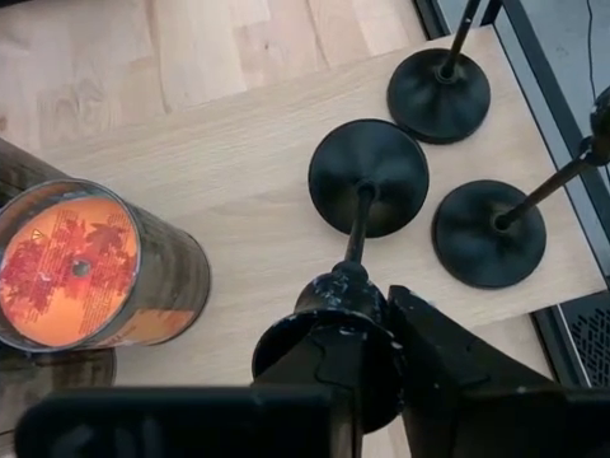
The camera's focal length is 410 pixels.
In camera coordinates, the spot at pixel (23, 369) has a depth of 18.6 cm.
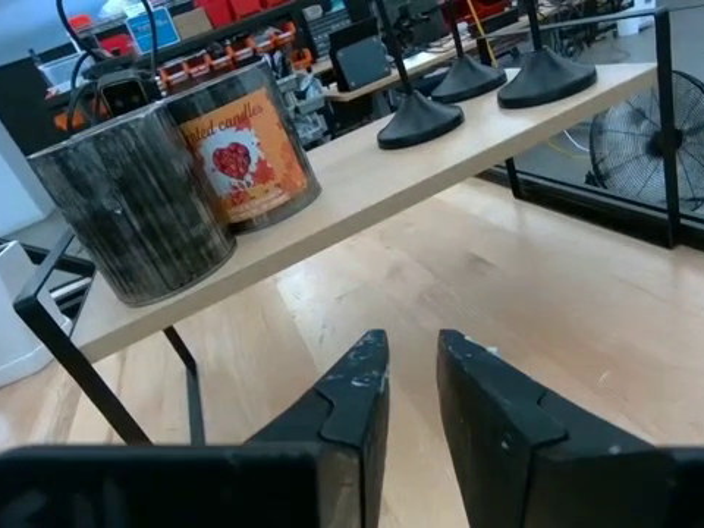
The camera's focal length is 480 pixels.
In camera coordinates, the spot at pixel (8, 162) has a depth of 410.9 cm.
